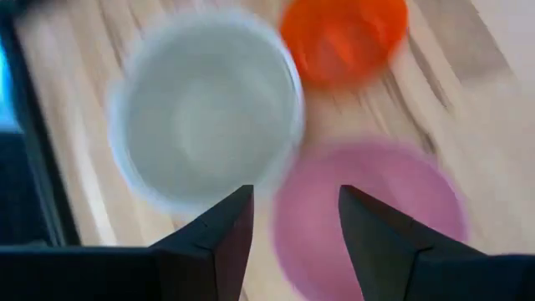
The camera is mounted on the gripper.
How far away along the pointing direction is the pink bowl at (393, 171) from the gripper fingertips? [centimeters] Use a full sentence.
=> Counting only the direction the gripper points, the pink bowl at (393, 171) is ahead of the jaw tips by 15.4 centimeters.
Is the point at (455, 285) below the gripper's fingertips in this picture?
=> Yep.
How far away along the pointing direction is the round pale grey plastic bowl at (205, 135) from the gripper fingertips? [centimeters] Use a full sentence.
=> Counting only the direction the gripper points, the round pale grey plastic bowl at (205, 135) is ahead of the jaw tips by 21.5 centimeters.
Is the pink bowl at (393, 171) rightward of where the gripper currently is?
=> Yep.
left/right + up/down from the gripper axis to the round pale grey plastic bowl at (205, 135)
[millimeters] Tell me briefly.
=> Shift 88 millimeters left and 34 millimeters down.
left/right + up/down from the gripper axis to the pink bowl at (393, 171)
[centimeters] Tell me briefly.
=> Move 11.4 centimeters right and 5.5 centimeters down.
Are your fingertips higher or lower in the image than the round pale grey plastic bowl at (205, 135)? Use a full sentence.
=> In the image, the fingertips appear lower than the round pale grey plastic bowl at (205, 135).
